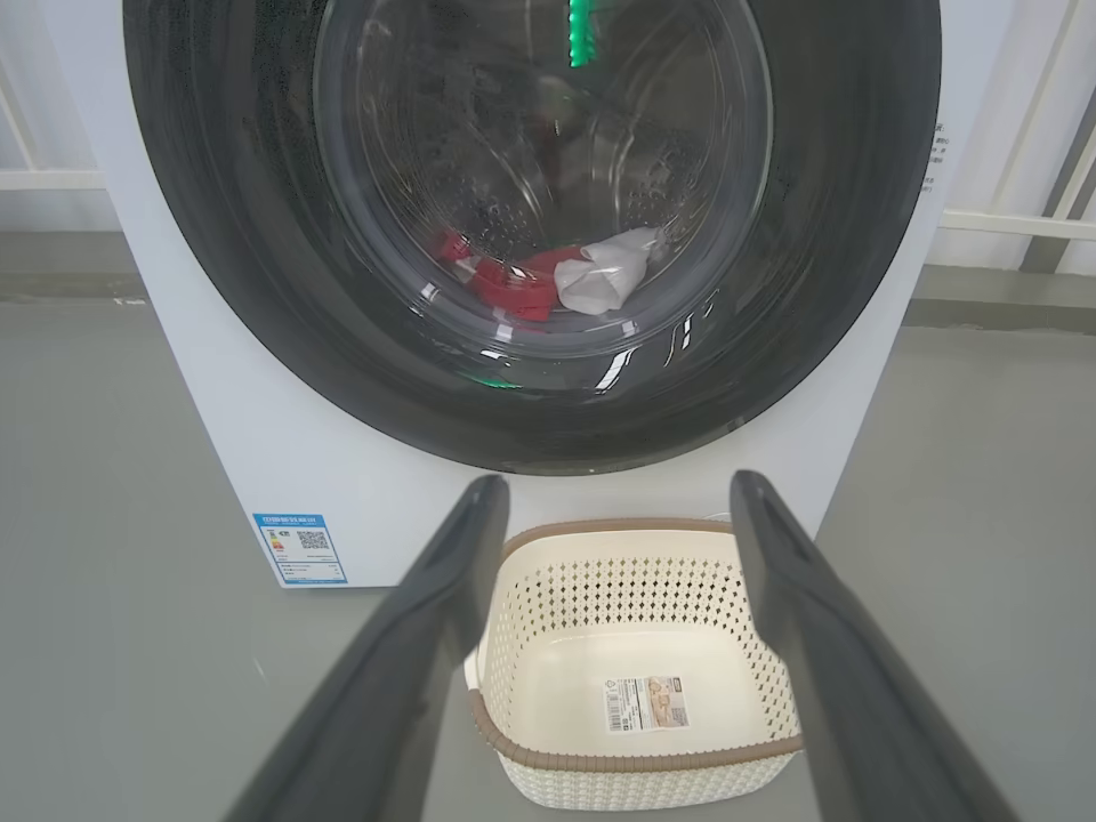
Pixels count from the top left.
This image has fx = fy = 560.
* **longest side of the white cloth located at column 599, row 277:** 9.0 centimeters
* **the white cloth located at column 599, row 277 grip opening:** 6.1 centimeters
